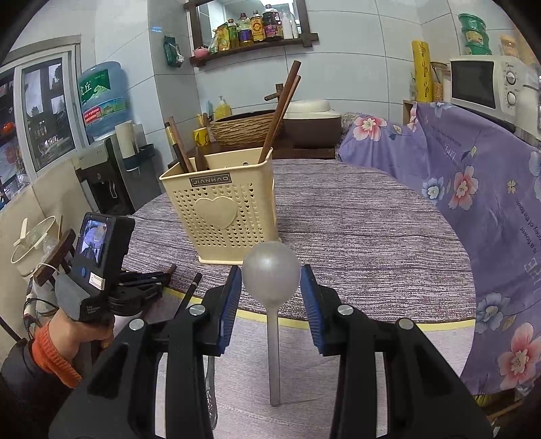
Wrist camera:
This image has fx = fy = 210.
d(the spot at column 308, row 91, the utensil holder at column 220, row 206) (mm):
1117
the spot at column 105, row 163 depth (mm):
738
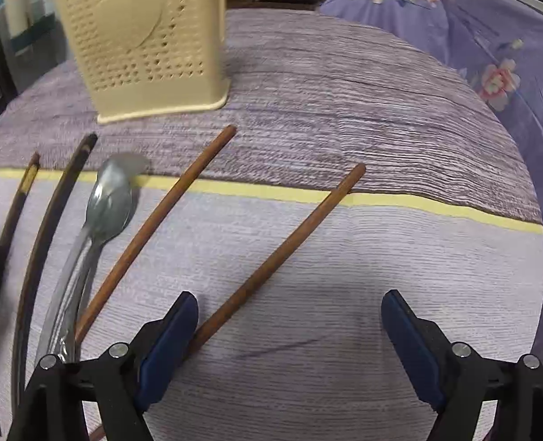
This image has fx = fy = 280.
d(the spot at column 442, row 167, the brown stick at column 285, row 254) (mm):
144
the spot at column 90, row 347 depth (mm):
111
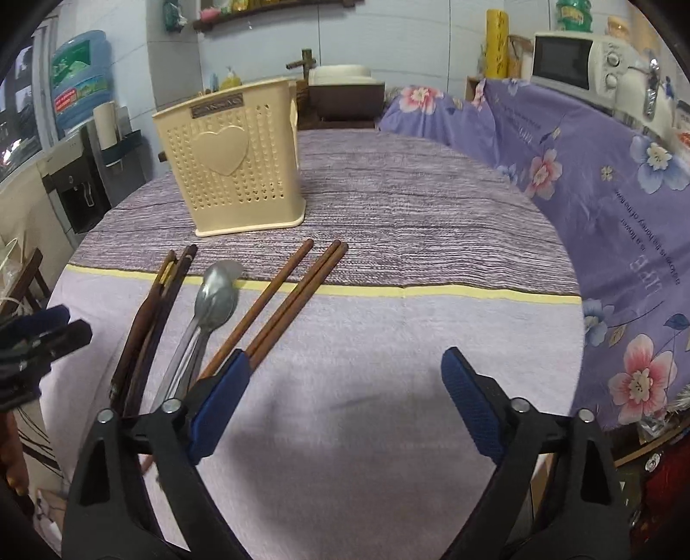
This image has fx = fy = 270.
d(the spot at column 248, row 371, the metal spoons at column 211, row 301) (mm):
106
the spot at column 325, row 108 depth (mm):
696
